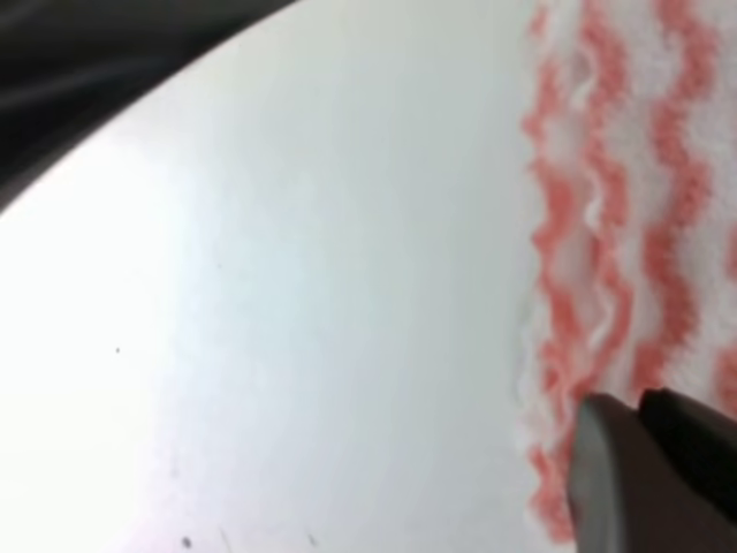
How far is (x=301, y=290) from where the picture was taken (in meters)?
0.158

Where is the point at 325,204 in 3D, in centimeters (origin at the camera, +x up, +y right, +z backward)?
(2.0, -0.6, -15.0)

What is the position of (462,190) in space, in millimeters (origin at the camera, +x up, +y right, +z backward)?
(21, 21, -136)

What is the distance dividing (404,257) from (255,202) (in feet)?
0.123

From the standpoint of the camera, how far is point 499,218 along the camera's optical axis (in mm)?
134

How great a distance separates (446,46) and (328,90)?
2.6cm

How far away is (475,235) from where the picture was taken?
13.7 centimetres

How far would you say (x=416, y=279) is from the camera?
0.145 metres

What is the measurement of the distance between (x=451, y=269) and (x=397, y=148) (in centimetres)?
2.6

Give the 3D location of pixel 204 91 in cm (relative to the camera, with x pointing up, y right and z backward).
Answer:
(4.6, -3.3, -15.6)

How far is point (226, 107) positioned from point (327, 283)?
0.147 feet

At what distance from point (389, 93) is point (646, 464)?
0.081m

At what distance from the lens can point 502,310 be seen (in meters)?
0.139

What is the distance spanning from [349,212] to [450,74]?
0.114ft

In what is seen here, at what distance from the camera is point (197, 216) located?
16.6 cm

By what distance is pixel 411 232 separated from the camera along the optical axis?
14.3 cm

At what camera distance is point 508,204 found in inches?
5.29

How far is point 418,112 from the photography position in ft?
0.445
